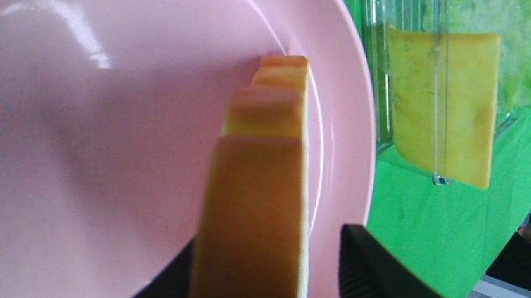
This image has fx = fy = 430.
Q: If you push the cheese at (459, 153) sideways from its left side, as seen from the camera, does it move away from the gripper or toward the gripper?
A: Away from the gripper.
Q: If you push the cheese toward the centre of the photo, on which side of it are you, left or right?
A: Right.
